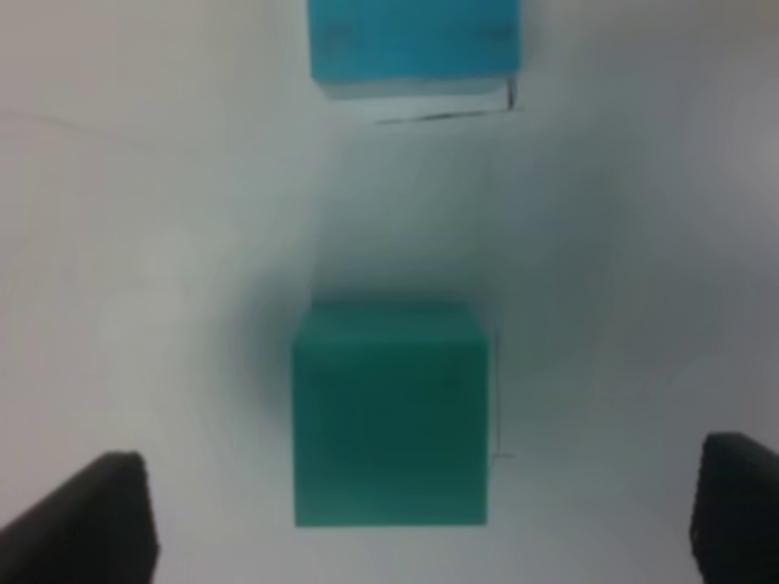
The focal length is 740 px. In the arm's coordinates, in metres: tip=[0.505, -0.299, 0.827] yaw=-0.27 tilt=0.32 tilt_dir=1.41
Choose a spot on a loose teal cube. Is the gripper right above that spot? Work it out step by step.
Loose teal cube: pixel (390, 415)
Where the gripper would land: (404, 431)
Error right in the picture ~ -0.003 m
Error up in the picture ~ 0.003 m
Picture right, in the arm's axes = (cos(yaw), sin(yaw)) = (cos(-0.27), sin(-0.27)) = (0.964, -0.267)
Picture up, in the arm's axes = (-sin(yaw), cos(yaw)) = (0.267, 0.964)
Move = error right * picture right + error up * picture up = -0.003 * (0.964, -0.267) + 0.003 * (0.267, 0.964) = (-0.002, 0.004) m
New position = tip + move = (0.505, -0.299) + (-0.002, 0.004) = (0.503, -0.295) m
Length of the move = sqrt((-0.002)**2 + 0.004**2) = 0.004 m
Lined up (within 0.02 m)? 0.004 < 0.02, so yes
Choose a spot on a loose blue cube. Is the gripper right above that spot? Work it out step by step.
Loose blue cube: pixel (413, 41)
Where the gripper would land: (404, 431)
Error right in the picture ~ 0.001 m
Error up in the picture ~ 0.075 m
Picture right, in the arm's axes = (cos(yaw), sin(yaw)) = (cos(-0.27), sin(-0.27)) = (0.964, -0.267)
Picture up, in the arm's axes = (-sin(yaw), cos(yaw)) = (0.267, 0.964)
Move = error right * picture right + error up * picture up = 0.001 * (0.964, -0.267) + 0.075 * (0.267, 0.964) = (0.021, 0.072) m
New position = tip + move = (0.505, -0.299) + (0.021, 0.072) = (0.526, -0.227) m
Length of the move = sqrt(0.021**2 + 0.072**2) = 0.075 m
Lined up (within 0.02 m)? 0.075 >= 0.02, so no
